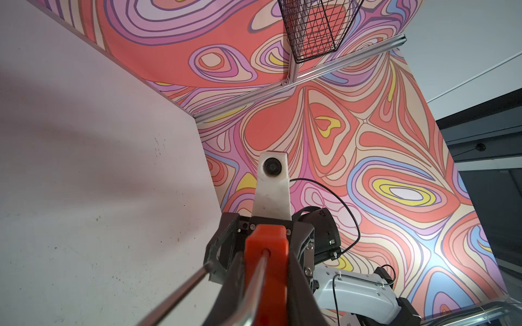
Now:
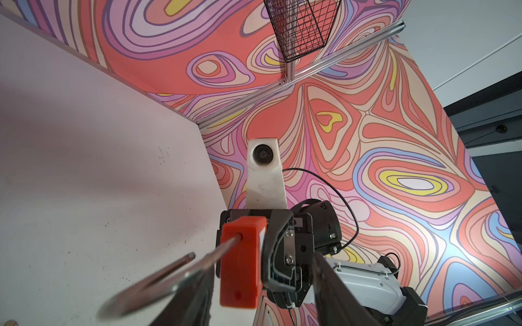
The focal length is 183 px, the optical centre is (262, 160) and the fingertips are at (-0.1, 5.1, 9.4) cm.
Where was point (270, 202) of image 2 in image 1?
[276, 211]
